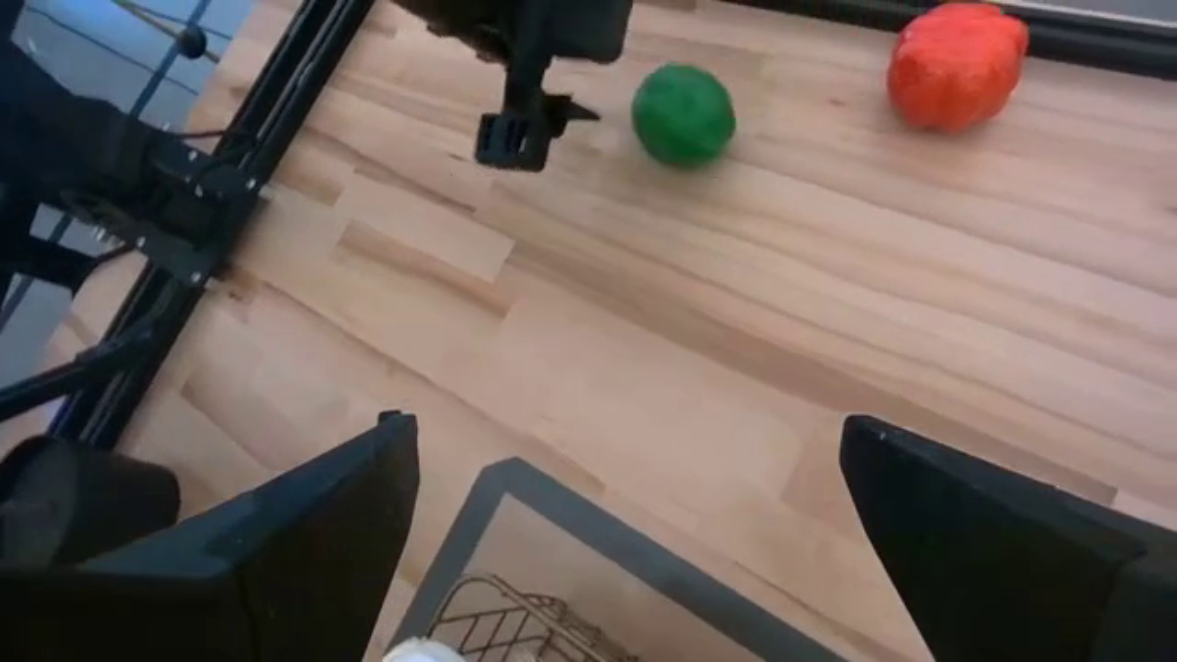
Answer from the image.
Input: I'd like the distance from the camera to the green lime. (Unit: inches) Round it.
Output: approximately 16 inches
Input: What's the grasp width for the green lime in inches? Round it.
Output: approximately 3 inches
